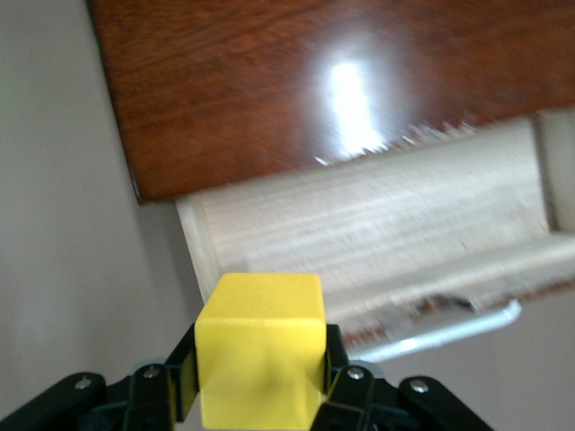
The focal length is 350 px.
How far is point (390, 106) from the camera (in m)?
0.208
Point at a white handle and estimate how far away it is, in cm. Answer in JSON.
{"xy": [449, 328], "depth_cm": 27.2}
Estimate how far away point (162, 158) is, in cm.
20.0
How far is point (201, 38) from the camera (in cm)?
19.8
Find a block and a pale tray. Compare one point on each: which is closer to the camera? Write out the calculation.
Block: pixel (261, 346), depth ≈ 13.1 cm
Pale tray: pixel (378, 238), depth ≈ 30.0 cm
Depths: 13.1 < 30.0
Closer: block
